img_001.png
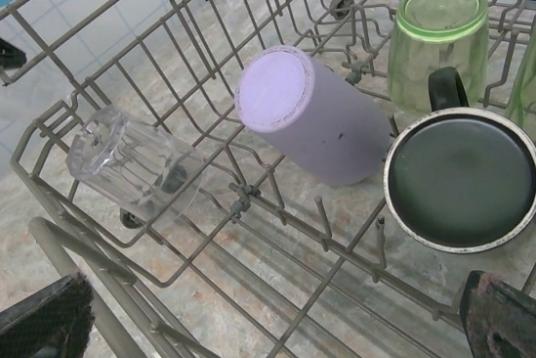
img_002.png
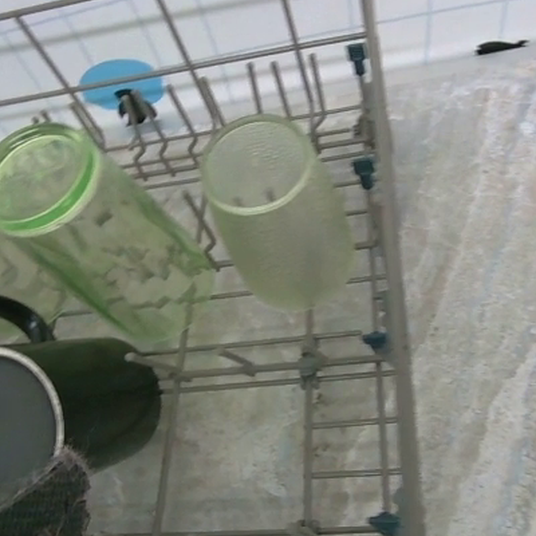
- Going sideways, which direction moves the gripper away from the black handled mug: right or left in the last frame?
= right
